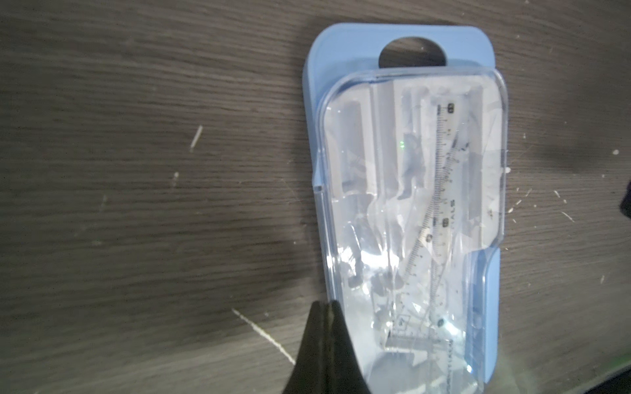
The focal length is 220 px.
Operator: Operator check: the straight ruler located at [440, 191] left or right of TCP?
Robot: That's right.
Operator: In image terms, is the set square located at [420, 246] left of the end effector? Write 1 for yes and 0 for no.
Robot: 0
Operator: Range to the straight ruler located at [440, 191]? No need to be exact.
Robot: Estimated at 4 inches.
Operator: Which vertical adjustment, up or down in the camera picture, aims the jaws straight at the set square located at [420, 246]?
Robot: It's up.
